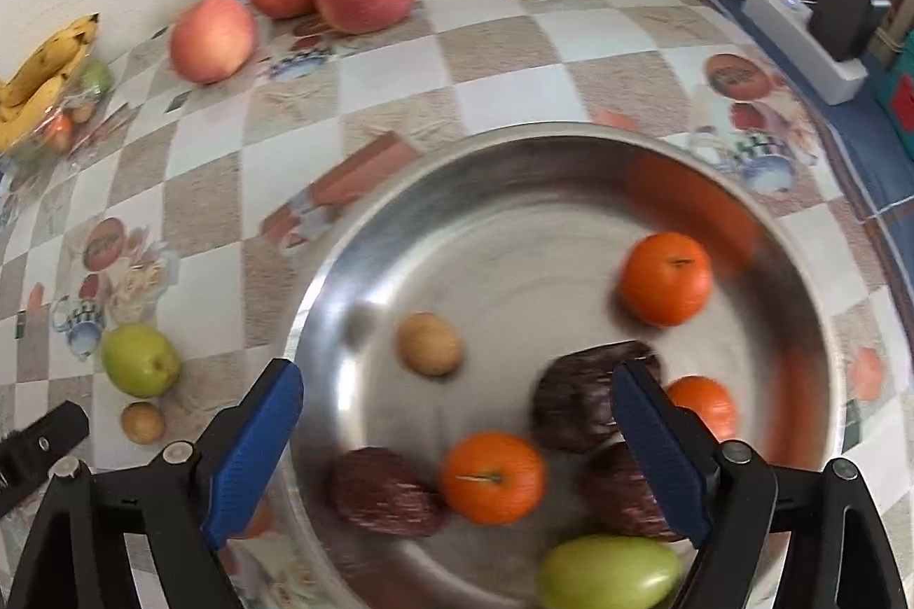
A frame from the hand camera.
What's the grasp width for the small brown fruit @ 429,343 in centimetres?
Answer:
2.9 centimeters
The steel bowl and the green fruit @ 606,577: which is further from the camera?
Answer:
The steel bowl
